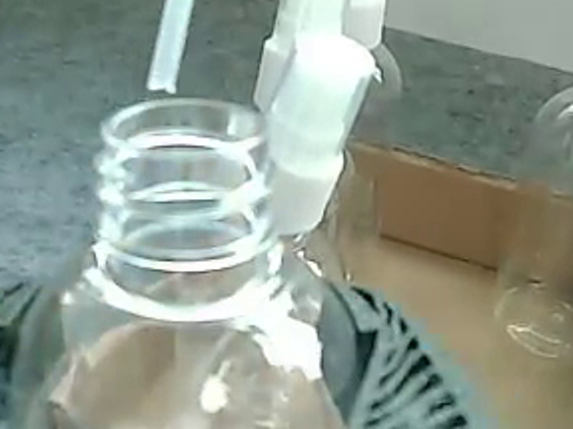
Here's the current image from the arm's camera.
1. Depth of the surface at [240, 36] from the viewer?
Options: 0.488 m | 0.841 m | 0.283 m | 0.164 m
0.488 m
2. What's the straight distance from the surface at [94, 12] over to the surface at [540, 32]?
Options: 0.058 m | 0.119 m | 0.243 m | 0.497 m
0.243 m
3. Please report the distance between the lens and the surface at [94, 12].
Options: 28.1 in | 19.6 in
19.6 in
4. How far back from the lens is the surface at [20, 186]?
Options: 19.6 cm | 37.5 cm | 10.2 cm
37.5 cm
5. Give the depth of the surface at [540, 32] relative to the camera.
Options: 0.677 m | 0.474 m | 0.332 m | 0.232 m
0.474 m
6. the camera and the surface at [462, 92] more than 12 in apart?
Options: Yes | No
Yes
